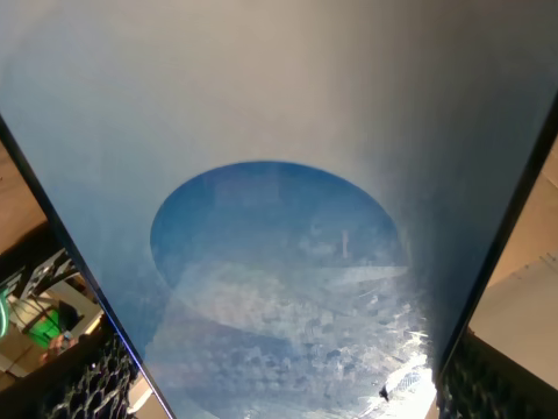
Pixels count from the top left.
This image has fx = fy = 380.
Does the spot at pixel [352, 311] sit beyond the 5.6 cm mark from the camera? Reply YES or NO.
YES
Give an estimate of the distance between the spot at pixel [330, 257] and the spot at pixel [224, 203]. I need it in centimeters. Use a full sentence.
The 3D distance between the spot at pixel [330, 257] and the spot at pixel [224, 203] comes to 2.2 cm.
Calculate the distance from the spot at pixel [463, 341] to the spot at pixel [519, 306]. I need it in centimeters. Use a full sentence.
The distance of the spot at pixel [463, 341] from the spot at pixel [519, 306] is about 180.8 cm.
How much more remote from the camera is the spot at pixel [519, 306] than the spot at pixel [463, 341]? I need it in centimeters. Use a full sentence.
In this image, the spot at pixel [519, 306] is behind the spot at pixel [463, 341] by roughly 147.5 cm.
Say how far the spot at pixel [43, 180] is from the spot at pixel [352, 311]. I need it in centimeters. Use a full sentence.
A string stretched from the spot at pixel [43, 180] to the spot at pixel [352, 311] would measure 6.4 cm.
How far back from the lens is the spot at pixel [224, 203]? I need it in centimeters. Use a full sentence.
From the viewpoint of this photo, the spot at pixel [224, 203] is 6.8 cm away.
